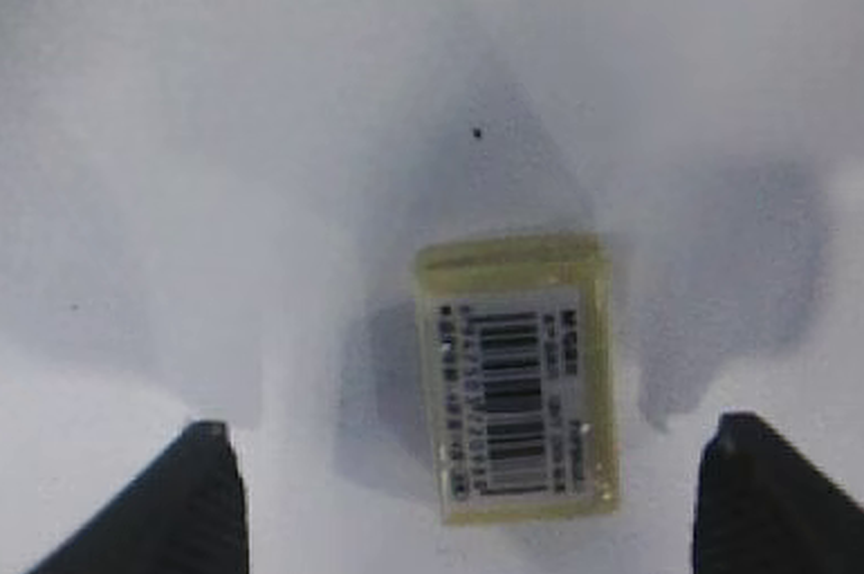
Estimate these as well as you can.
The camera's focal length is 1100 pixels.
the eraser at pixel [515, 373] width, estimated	21 millimeters
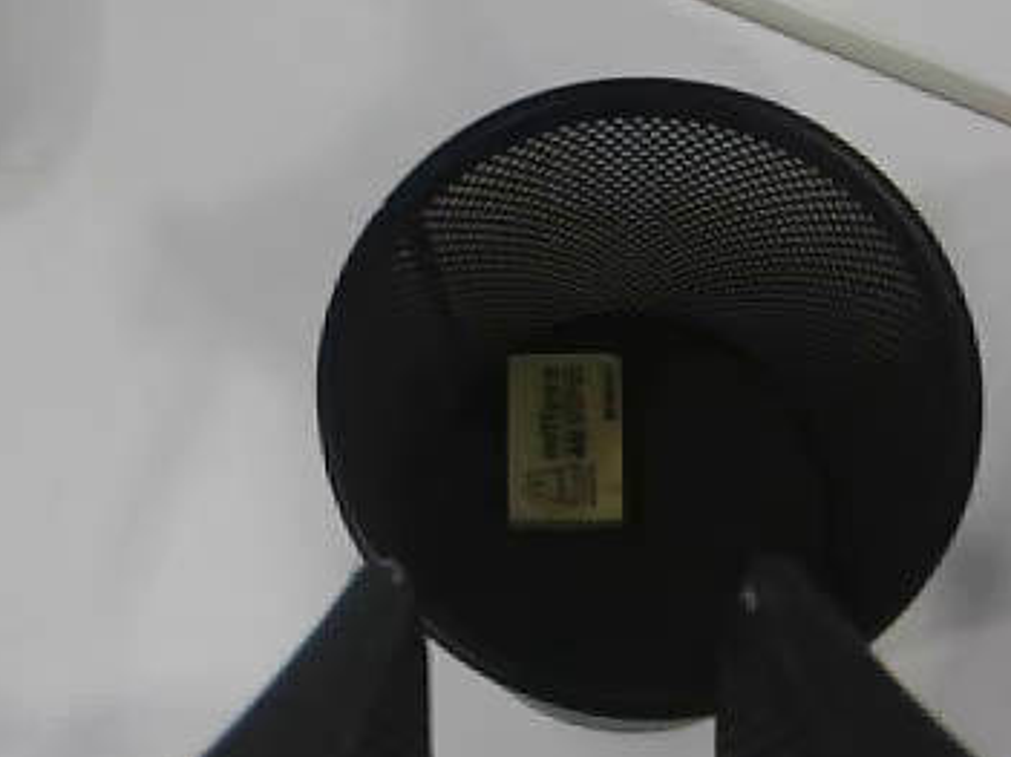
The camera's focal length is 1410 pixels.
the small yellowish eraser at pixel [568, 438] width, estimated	21 millimeters
